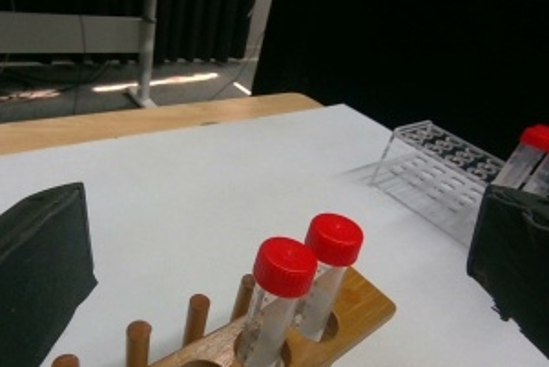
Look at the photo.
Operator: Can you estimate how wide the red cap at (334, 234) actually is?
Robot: 0.8 in
